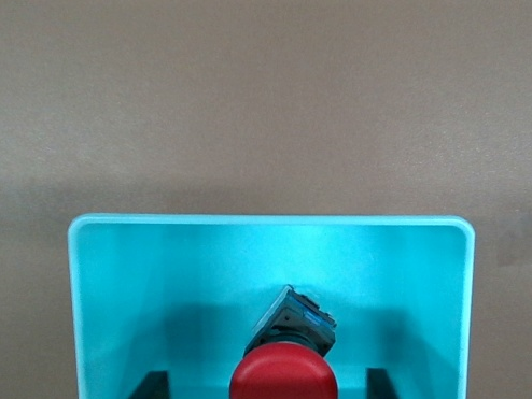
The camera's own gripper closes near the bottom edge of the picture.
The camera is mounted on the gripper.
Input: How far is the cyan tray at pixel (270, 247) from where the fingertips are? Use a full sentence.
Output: The cyan tray at pixel (270, 247) sits 3.3 in from the gripper's fingertips.
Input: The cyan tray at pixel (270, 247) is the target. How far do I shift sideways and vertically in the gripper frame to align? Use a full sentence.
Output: The sideways and vertical offset from the gripper's axis to the cyan tray at pixel (270, 247) is 0.1 in left and 1.8 in up.
